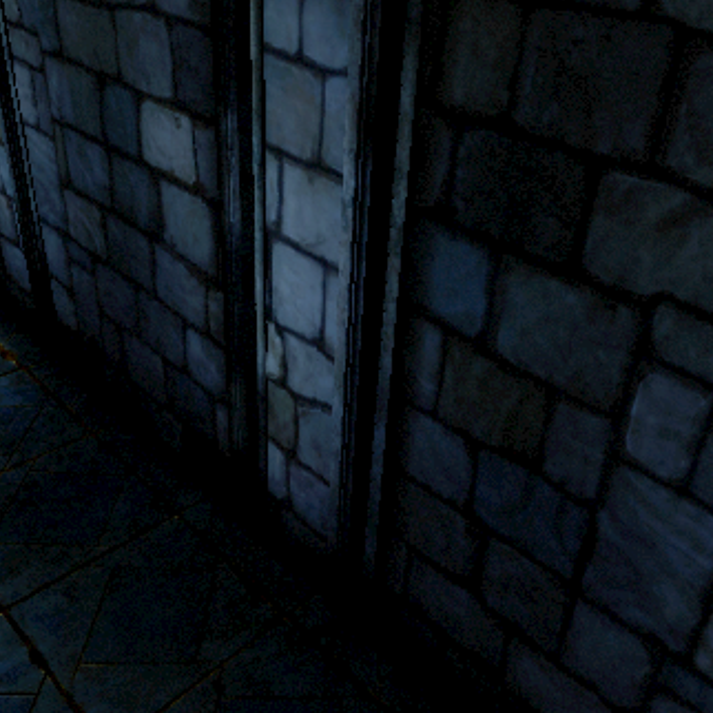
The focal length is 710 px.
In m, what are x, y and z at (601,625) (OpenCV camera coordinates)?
(1.06, 1.15, 2.99)

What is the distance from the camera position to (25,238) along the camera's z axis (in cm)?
633

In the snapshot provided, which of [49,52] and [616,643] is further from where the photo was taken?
[49,52]

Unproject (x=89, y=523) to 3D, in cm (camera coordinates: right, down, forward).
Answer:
(-165, 105, 503)

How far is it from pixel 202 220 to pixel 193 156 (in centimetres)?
37

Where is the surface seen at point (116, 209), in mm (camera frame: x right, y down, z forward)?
(-1530, -995, 4970)

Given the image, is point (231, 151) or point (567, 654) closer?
point (567, 654)

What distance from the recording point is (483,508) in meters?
3.30

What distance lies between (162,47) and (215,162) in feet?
2.21

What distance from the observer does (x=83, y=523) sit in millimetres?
5030

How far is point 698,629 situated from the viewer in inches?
103

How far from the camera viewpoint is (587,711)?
3257 mm

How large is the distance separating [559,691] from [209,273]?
2.93m

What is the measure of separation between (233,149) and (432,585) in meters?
2.51

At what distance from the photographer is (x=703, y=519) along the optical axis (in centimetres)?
242

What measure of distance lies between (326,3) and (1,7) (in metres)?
3.30

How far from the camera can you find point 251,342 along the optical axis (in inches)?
176

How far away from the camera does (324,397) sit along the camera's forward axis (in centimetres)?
395

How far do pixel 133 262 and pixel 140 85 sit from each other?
1.27m

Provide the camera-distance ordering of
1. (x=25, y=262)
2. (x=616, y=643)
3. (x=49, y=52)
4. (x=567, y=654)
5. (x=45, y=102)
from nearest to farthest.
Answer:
1. (x=616, y=643)
2. (x=567, y=654)
3. (x=49, y=52)
4. (x=45, y=102)
5. (x=25, y=262)

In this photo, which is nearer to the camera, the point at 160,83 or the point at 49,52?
the point at 160,83

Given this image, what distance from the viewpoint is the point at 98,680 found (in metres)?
4.12

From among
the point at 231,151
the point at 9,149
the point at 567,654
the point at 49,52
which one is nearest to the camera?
the point at 567,654
